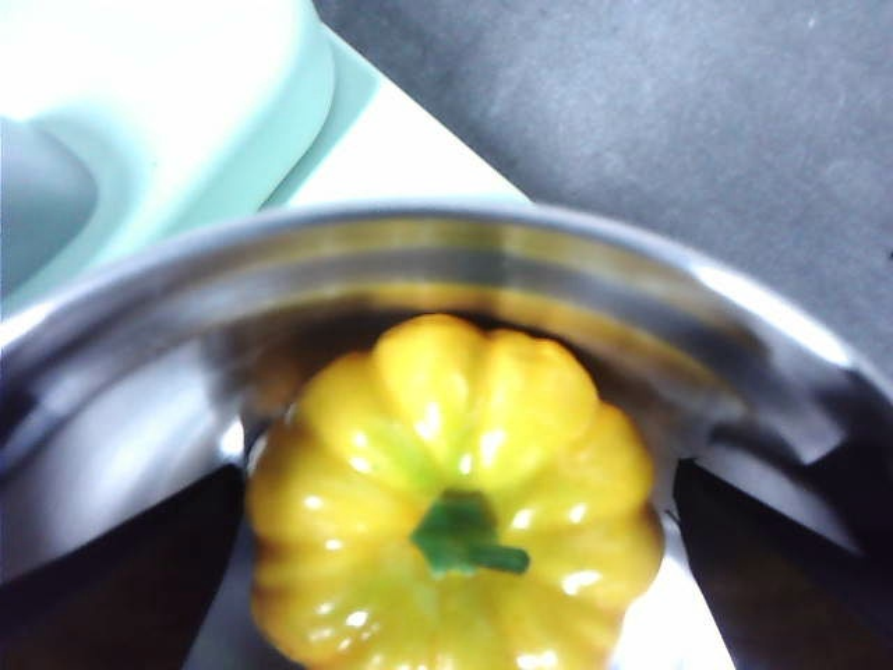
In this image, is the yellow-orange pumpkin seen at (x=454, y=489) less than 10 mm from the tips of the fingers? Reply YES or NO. NO
